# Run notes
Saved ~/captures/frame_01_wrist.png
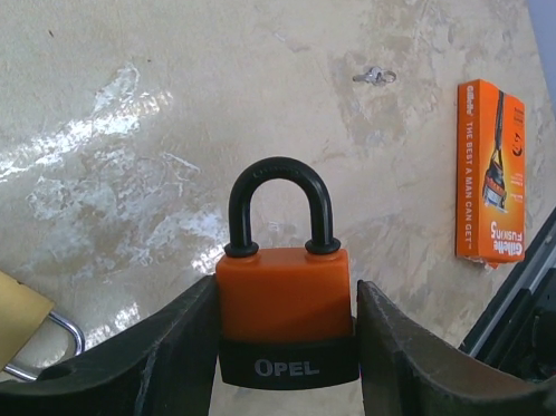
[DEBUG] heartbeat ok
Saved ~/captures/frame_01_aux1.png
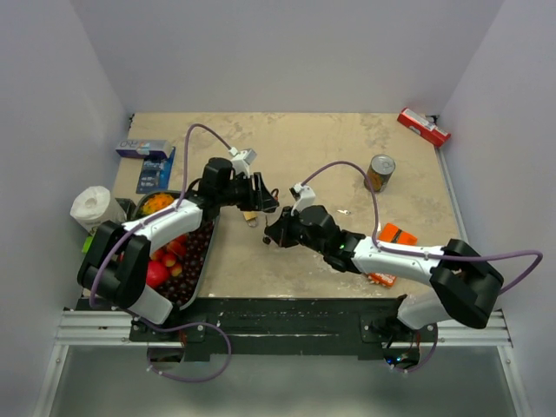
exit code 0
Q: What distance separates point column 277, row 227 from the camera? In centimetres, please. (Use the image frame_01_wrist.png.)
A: 29.1 centimetres
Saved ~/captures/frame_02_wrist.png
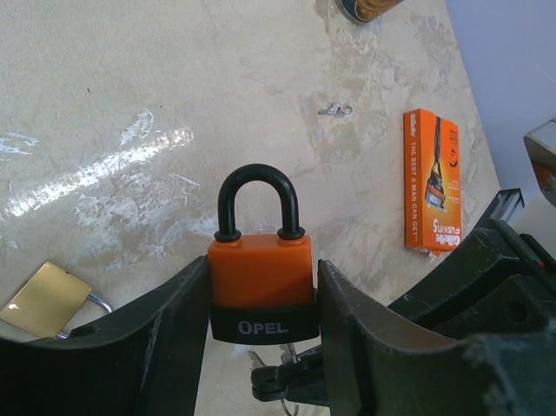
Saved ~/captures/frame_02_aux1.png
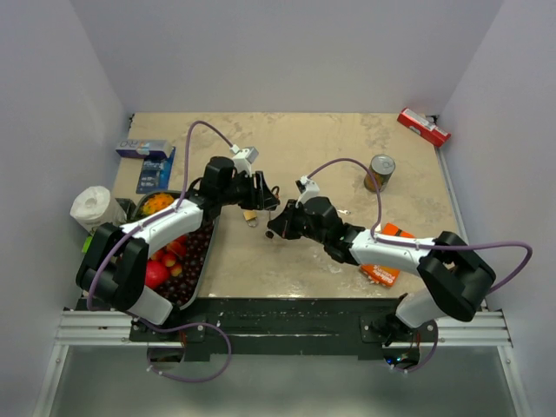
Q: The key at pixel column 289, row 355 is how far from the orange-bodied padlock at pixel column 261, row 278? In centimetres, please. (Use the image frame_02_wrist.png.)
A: 6.6 centimetres
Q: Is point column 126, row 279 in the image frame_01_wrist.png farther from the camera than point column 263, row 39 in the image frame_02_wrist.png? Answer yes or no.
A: No
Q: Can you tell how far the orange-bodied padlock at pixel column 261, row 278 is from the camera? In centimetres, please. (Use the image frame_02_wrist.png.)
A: 13.2 centimetres
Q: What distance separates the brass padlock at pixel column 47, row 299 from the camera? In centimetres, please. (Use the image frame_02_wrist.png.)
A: 19.0 centimetres
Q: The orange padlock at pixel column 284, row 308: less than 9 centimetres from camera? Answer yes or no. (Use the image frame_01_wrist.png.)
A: No
